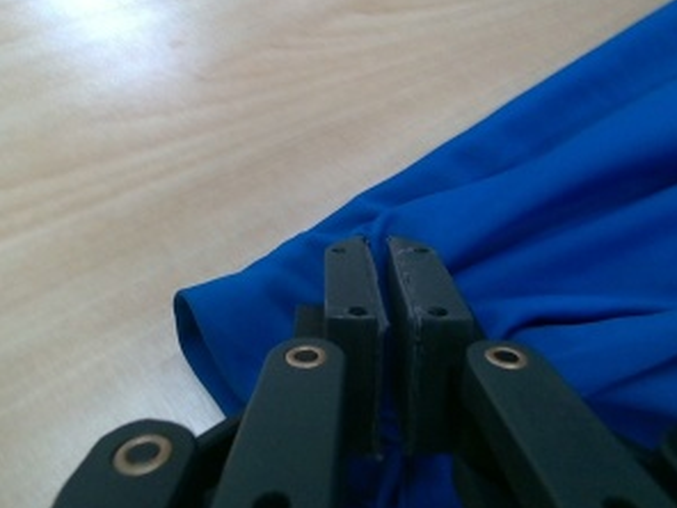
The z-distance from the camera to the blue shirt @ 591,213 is 130 millimetres.
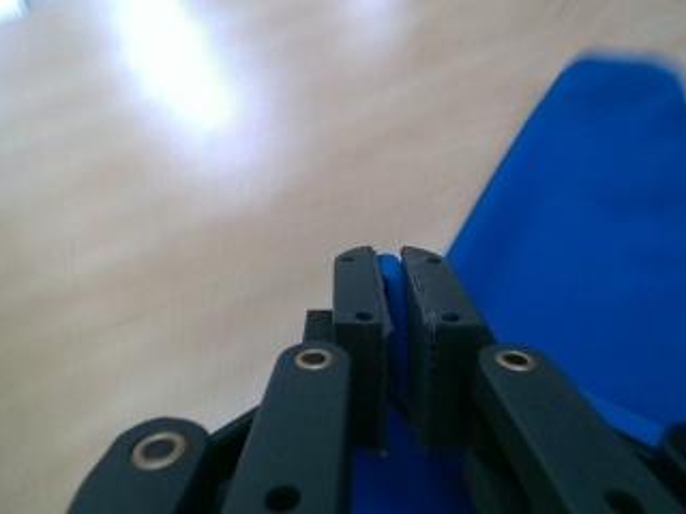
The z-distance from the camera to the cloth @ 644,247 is 168 millimetres.
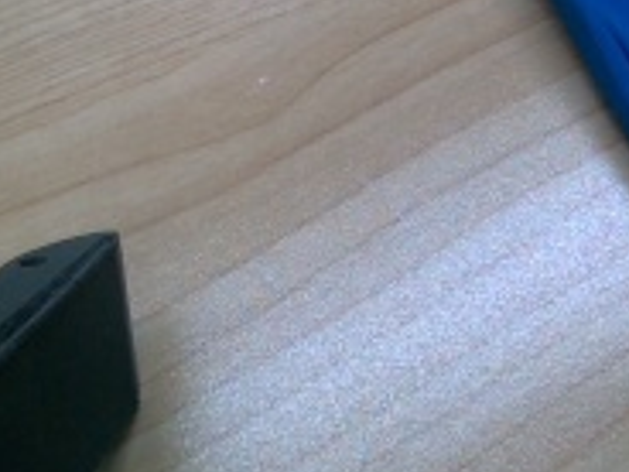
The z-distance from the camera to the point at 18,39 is 132 millimetres.
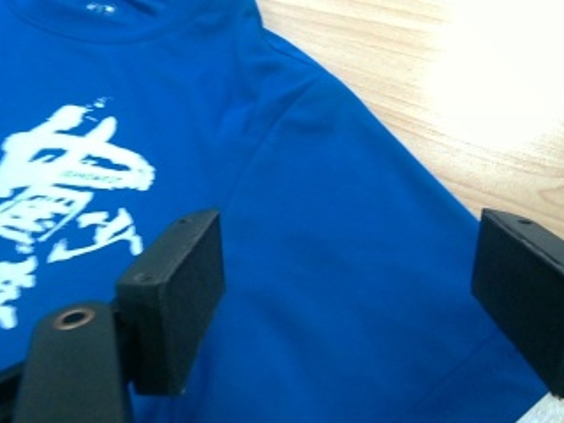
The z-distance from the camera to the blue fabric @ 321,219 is 134 millimetres.
